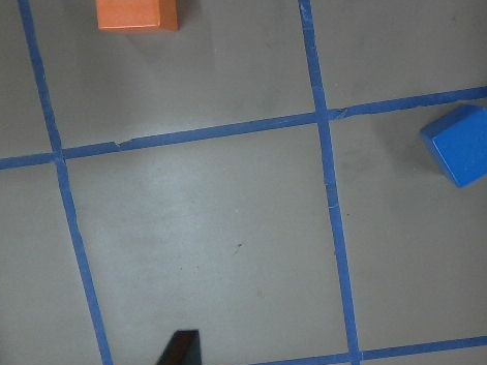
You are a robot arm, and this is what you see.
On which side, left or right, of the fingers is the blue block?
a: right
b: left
a
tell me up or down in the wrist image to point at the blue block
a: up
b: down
a
